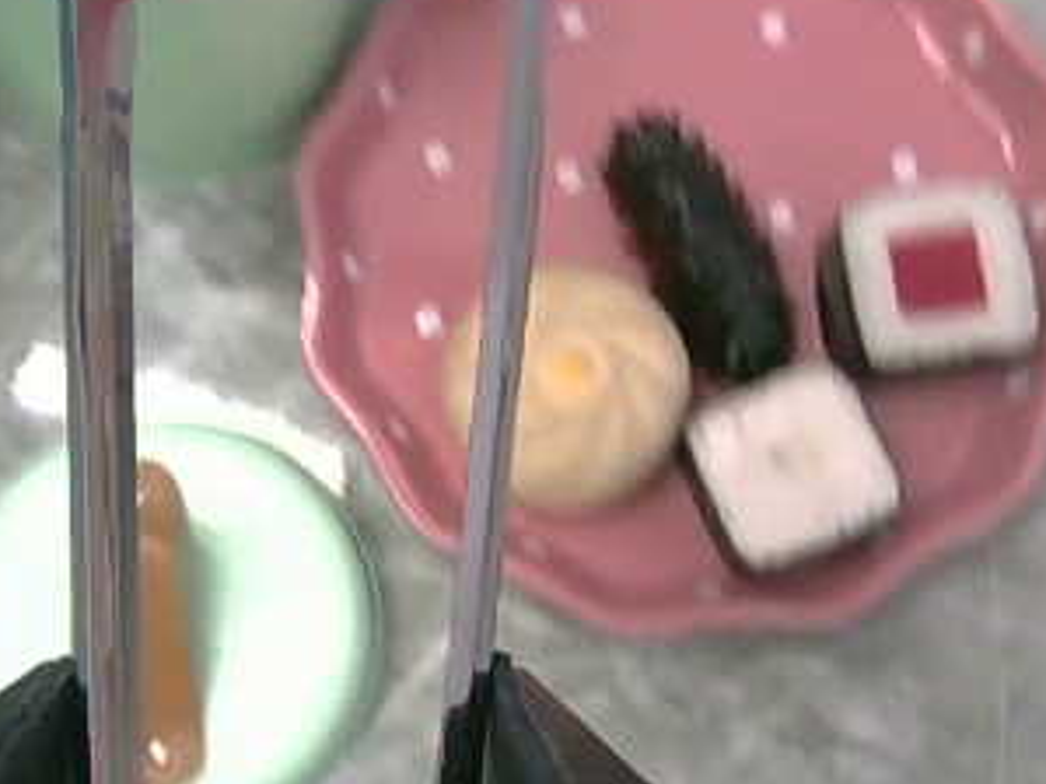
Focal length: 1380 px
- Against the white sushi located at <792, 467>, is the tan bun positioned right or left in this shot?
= left
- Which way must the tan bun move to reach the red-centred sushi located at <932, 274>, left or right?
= right
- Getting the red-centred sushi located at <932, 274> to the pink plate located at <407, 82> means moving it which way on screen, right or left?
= left
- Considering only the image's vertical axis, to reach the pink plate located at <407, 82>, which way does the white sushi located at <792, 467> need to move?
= up
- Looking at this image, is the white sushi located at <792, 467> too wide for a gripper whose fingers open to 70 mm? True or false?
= False
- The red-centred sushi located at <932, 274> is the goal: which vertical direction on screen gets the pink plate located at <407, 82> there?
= down
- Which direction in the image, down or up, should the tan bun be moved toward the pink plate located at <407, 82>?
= up
